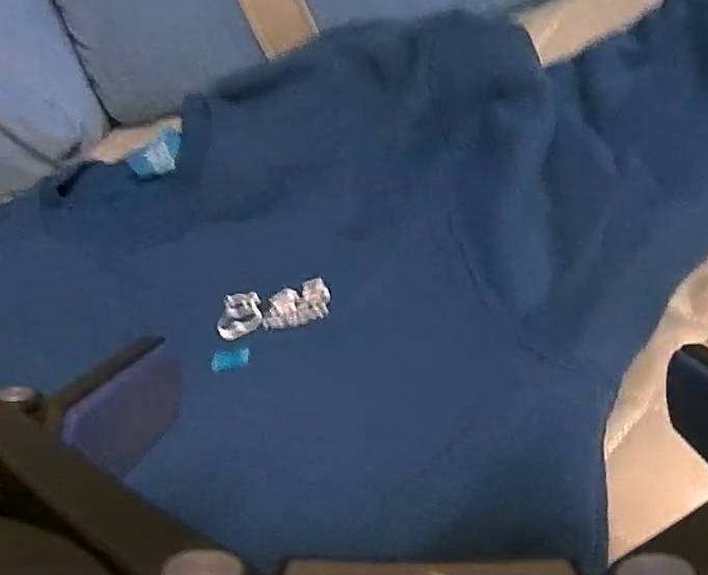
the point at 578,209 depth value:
321 mm
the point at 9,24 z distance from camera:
540 mm
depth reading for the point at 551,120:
351 mm
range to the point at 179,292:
417 mm
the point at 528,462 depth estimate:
245 mm
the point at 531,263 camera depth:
311 mm
